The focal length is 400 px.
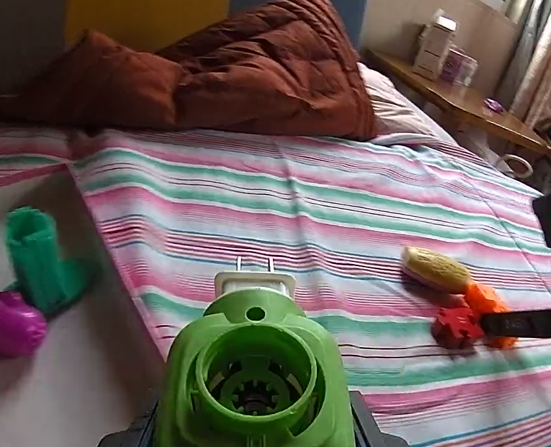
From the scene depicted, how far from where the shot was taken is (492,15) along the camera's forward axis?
135.7 cm

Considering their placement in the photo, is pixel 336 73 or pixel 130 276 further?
pixel 336 73

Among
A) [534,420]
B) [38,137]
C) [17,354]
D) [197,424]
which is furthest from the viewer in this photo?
[38,137]

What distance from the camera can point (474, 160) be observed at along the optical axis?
69.3 cm

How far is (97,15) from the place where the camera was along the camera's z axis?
0.77 m

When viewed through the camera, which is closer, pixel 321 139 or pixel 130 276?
pixel 130 276

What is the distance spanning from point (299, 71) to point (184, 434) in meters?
0.55

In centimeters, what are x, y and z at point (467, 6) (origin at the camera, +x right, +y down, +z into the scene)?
(77.3, -91.4, 131.6)

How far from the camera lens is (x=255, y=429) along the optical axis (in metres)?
0.07

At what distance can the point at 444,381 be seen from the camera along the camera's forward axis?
0.840 ft

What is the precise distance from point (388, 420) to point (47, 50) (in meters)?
0.98

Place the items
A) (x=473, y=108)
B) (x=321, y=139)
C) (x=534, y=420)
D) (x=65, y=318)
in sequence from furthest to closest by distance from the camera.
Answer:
(x=473, y=108) → (x=321, y=139) → (x=534, y=420) → (x=65, y=318)

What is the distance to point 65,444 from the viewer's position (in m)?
0.15

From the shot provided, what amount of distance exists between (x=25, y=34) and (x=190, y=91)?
0.64m

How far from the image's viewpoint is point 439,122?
100.3 centimetres

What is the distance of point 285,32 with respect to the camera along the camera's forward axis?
596mm

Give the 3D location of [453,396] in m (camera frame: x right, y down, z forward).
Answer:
(0.130, 0.118, 0.247)

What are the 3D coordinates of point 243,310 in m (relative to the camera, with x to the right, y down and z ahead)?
(-0.008, 0.023, 0.104)

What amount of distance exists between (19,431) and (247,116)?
15.70 inches

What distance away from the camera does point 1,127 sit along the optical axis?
1.233 ft

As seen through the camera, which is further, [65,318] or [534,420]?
[534,420]

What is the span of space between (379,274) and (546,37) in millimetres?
1630

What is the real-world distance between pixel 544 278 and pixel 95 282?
0.51 metres
